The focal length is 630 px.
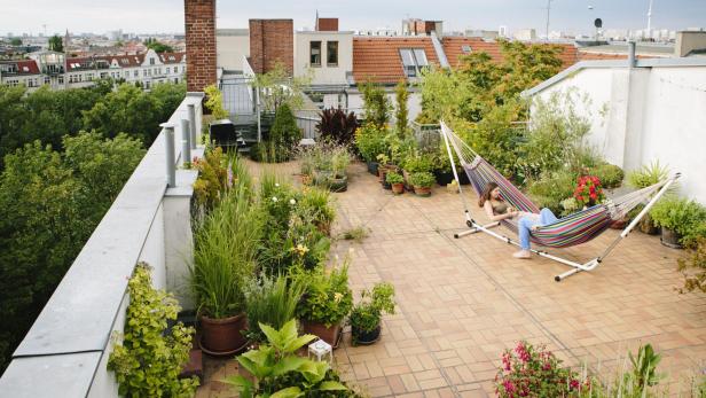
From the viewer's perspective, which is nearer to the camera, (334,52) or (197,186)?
(197,186)

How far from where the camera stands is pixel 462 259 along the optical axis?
7.14m

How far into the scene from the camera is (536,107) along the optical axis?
10.0 meters

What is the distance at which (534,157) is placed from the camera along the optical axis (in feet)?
31.6

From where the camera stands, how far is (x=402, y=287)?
251 inches

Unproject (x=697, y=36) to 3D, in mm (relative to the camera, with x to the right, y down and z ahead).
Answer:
(7245, -3424, 13328)

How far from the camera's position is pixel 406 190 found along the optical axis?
1011 cm

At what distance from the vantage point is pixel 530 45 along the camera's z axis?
79.9 feet

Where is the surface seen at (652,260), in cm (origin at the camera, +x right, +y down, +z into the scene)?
(338, 70, 714)

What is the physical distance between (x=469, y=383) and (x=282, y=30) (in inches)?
972

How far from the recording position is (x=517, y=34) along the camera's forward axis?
45375mm

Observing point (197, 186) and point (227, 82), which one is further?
point (227, 82)

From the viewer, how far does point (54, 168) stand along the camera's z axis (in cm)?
2430

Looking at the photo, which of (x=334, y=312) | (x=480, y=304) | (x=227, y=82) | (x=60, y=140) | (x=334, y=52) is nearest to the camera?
(x=334, y=312)

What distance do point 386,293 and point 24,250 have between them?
1730cm

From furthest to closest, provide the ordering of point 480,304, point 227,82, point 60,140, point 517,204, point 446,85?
point 60,140
point 227,82
point 446,85
point 517,204
point 480,304

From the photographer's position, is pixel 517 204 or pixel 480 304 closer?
pixel 480 304

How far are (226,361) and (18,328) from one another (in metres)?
16.0

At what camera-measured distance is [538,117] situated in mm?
9883

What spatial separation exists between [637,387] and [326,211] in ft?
14.8

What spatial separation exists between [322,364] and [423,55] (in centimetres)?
2836

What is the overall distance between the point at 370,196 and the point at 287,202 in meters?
3.24

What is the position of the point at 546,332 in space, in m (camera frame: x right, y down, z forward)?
(1.65, 1.13, 5.40)
